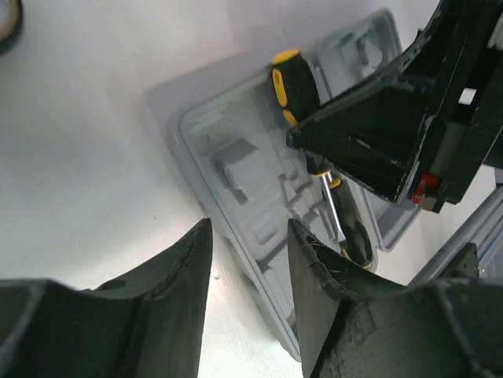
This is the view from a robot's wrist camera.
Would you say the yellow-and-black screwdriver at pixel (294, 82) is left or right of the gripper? Right.
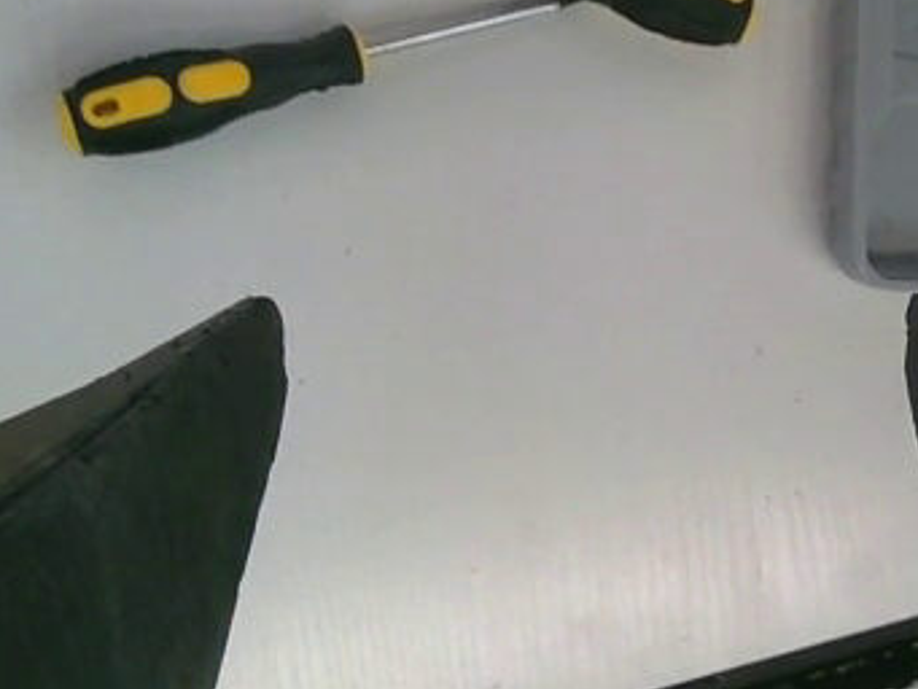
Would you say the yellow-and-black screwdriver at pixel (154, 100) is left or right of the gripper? Left.
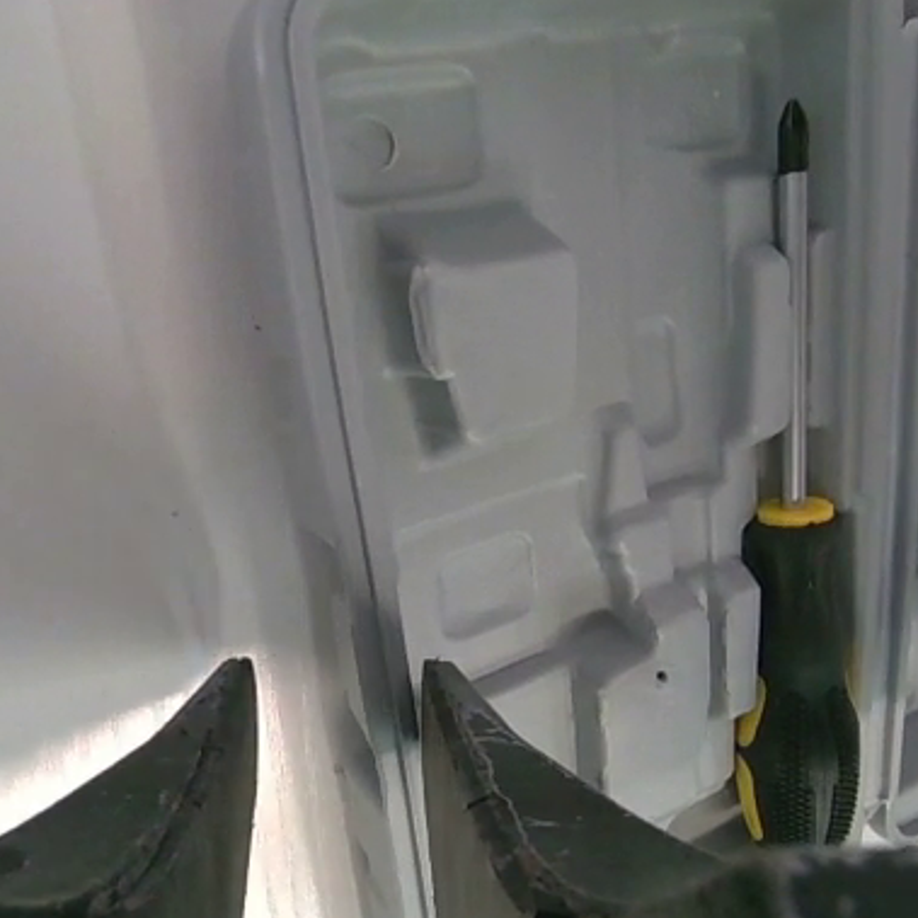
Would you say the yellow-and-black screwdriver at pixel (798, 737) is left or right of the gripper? Right.
